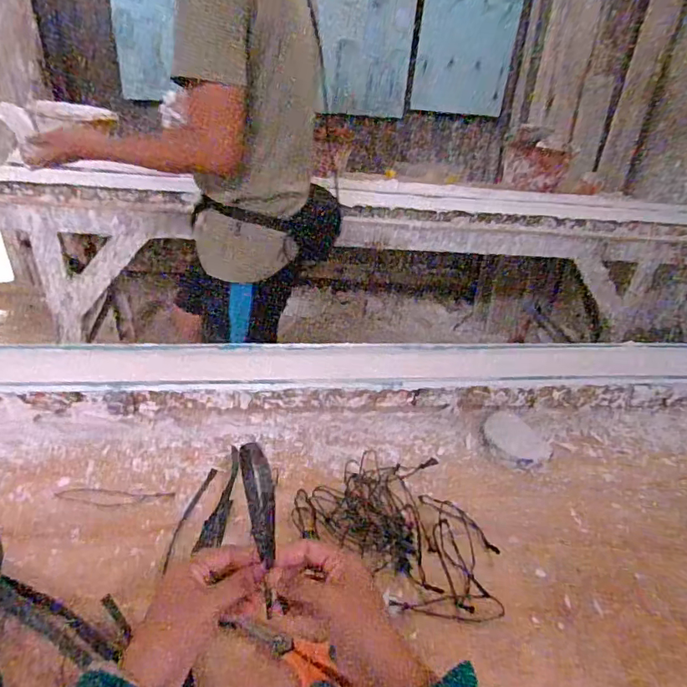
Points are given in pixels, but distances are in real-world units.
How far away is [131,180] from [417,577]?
1284 millimetres

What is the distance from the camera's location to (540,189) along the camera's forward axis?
1.799 m

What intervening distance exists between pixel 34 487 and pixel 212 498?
0.649ft

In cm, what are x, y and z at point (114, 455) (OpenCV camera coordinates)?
(-27.8, 13.7, 59.9)

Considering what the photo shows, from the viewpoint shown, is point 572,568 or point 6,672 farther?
point 572,568

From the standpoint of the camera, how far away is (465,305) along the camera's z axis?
2590 mm

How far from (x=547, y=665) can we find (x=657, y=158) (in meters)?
2.329

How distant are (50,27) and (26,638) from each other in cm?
223.7

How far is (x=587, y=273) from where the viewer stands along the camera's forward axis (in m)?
1.736

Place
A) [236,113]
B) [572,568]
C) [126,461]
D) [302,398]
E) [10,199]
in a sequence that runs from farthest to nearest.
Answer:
[10,199] > [236,113] > [302,398] > [126,461] > [572,568]

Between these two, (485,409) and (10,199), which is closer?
(485,409)

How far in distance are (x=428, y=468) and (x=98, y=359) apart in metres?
0.472

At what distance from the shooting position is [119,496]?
1.820 feet

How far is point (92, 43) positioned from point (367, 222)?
150.7 centimetres

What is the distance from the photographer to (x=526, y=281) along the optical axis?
236.2cm

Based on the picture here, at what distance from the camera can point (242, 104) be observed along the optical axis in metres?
0.961

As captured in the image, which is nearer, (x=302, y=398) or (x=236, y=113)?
(x=302, y=398)

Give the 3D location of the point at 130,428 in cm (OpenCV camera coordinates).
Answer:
(-27.5, 10.9, 63.7)

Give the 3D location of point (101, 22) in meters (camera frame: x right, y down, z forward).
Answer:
(-0.999, -1.327, 2.038)

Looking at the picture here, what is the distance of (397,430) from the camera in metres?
0.685

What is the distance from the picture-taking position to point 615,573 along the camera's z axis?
53.2 cm

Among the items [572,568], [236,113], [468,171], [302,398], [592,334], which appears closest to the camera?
[572,568]

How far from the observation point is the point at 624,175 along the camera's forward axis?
7.426 ft
